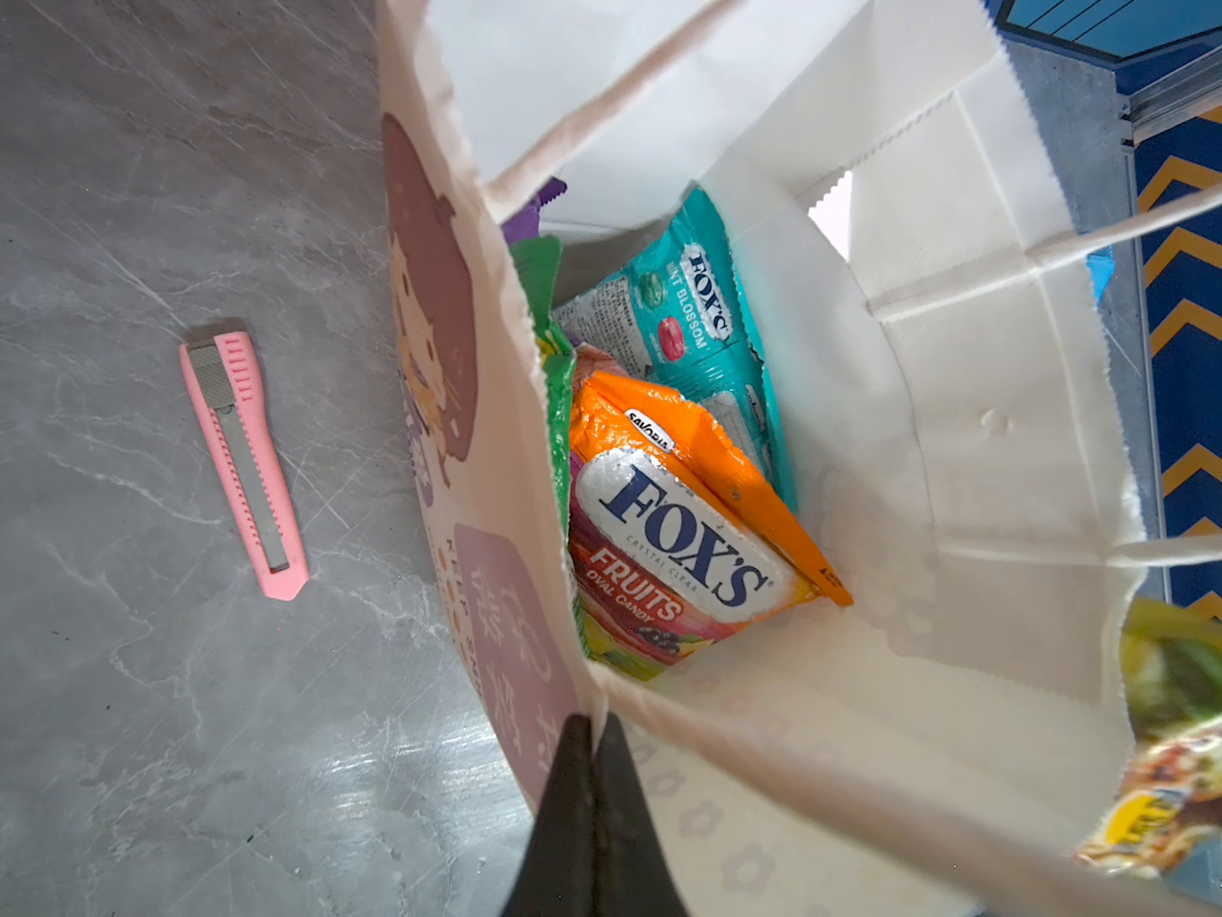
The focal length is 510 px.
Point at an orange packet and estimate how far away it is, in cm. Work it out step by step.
Pixel: (696, 555)
Endpoints: (628, 377), (724, 638)
Apparent size = √((724 − 628)² + (638 − 377)²) = 278 px
True size ≈ 11.1 cm
Depth = focal length × true size / apparent size = 510 × 11.1 / 278 = 20.4 cm
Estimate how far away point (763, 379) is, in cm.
22.5
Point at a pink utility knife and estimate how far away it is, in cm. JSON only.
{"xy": [222, 371], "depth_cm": 28.4}
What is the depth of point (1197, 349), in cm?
62.2
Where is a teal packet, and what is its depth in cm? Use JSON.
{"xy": [665, 313], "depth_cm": 23.3}
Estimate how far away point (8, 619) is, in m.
0.260
